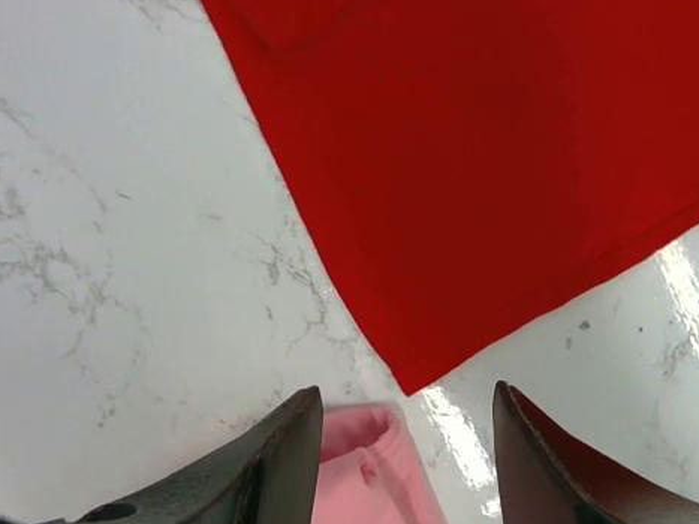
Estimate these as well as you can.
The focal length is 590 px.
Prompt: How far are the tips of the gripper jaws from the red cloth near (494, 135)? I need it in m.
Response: 0.169

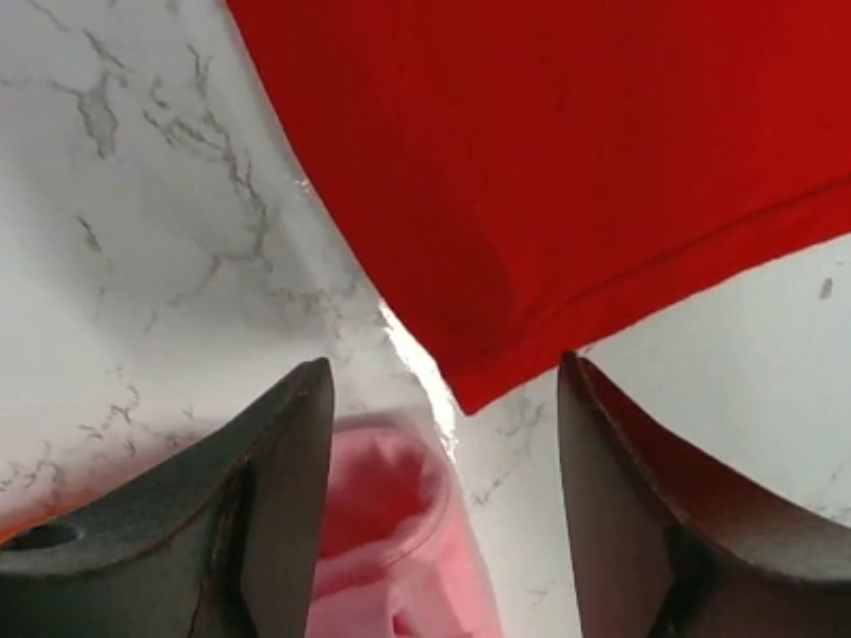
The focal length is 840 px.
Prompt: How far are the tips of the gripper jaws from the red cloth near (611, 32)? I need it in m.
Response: 0.065

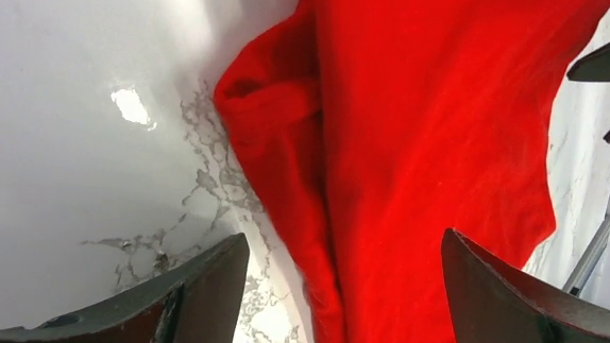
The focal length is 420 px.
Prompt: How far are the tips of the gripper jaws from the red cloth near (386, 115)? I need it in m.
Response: 0.049

